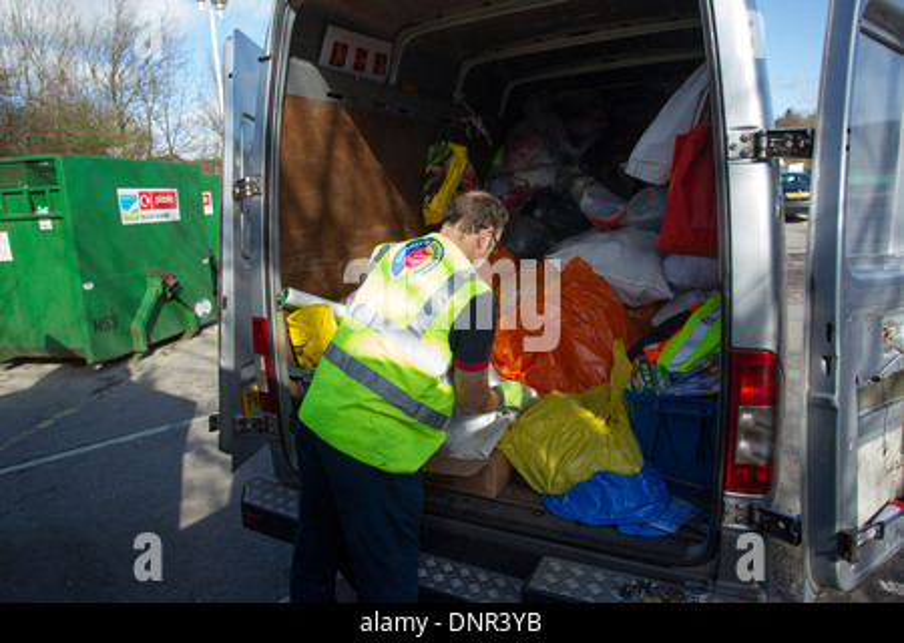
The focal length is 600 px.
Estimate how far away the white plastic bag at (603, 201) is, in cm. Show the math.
Edge pixels: (582, 191), (622, 219)
Physical size ≈ 31.1 cm
Apparent size = sqrt((622 - 582)^2 + (219 - 191)^2) = 49 px
Distance = focal length * physical size / apparent size = 600 * 31.1 / 49 = 380.8 cm
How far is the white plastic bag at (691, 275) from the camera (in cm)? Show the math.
Edge pixels: (663, 273), (719, 272)
Physical size ≈ 30.4 cm
Apparent size = sqrt((719 - 663)^2 + (273 - 272)^2) = 56 px
Distance = focal length * physical size / apparent size = 600 * 30.4 / 56 = 325.7 cm
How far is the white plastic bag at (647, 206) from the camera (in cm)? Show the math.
Edge pixels: (652, 186), (644, 229)
Physical size ≈ 26.7 cm
Apparent size = sqrt((652 - 644)^2 + (229 - 186)^2) = 44 px
Distance = focal length * physical size / apparent size = 600 * 26.7 / 44 = 364.1 cm
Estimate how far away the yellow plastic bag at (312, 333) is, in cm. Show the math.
Edge pixels: (312, 304), (312, 370)
Physical size ≈ 28.8 cm
Apparent size = 370 - 304 = 66 px
Distance = focal length * physical size / apparent size = 600 * 28.8 / 66 = 261.8 cm
